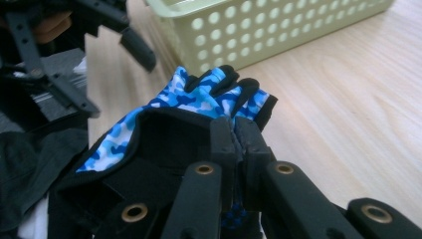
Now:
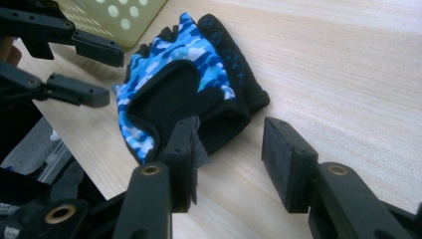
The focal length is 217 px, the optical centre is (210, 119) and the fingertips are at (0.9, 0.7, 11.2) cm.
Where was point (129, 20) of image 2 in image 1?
[208, 53]
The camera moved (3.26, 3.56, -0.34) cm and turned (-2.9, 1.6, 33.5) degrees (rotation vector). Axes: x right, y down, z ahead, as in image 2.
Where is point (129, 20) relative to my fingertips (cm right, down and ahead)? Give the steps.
In image 1: (208, 53)
Lens distortion: small
Corrected for the turn = (208, 53) rotated by (2.9, -1.6, -33.5) degrees = (162, 55)
Shift in y = 55 - 20 = 35 px
Pixels from centre = 55 - 119 = -64 px
Depth = (focal length × move down - pixels from centre × move ahead) / shift = (217 × 3.56 - (-64) × (-0.34)) / 35 = (772.52 - 21.76) / 35 = 750.76 / 35 = 21.5 cm
Right of the camera = (x - centre x) × depth / focal length = (129 - 210) × 21.5 / 217 = -8.0 cm
Down from the camera = (y - centre y) × depth / focal length = (20 - 119) × 21.5 / 217 = -9.8 cm
Offset = (right, down, depth) - fingertips = (-8.0, -9.8, 21.5) - (0.9, 0.7, 11.2) = (-8.9, -10.5, 10.3) cm
Between the fingers? no
